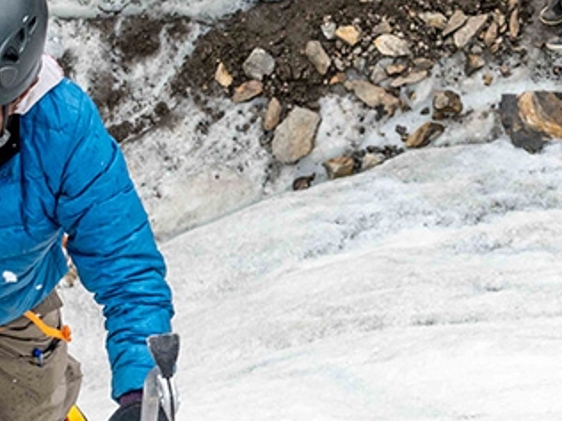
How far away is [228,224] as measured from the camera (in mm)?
6595

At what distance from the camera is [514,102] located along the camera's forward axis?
680cm

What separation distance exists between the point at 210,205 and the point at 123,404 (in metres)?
3.34

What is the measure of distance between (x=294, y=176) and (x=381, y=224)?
2.43ft

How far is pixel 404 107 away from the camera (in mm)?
6894

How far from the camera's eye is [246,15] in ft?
22.4

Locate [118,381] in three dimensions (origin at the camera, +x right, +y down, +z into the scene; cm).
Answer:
(-53, 55, 349)

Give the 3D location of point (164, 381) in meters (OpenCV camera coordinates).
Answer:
(-0.37, 0.54, 3.42)

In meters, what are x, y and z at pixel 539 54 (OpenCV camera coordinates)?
(1.71, -1.04, 7.04)

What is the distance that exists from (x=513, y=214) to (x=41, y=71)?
3.68 m

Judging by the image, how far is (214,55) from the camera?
22.2 feet

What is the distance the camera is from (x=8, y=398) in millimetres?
4540

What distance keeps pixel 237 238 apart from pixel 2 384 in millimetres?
2249

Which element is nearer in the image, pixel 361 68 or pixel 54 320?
pixel 54 320

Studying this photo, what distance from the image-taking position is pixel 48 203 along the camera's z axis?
3469 millimetres

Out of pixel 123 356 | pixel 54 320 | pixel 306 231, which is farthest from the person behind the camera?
pixel 306 231

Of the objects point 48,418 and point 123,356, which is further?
point 48,418

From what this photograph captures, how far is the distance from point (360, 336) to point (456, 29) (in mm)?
2440

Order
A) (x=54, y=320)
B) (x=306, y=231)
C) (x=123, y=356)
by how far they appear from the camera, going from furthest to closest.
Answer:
(x=306, y=231) → (x=54, y=320) → (x=123, y=356)

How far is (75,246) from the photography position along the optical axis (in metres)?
3.54

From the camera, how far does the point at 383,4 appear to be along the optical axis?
6.90m

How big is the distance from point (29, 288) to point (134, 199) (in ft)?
2.22
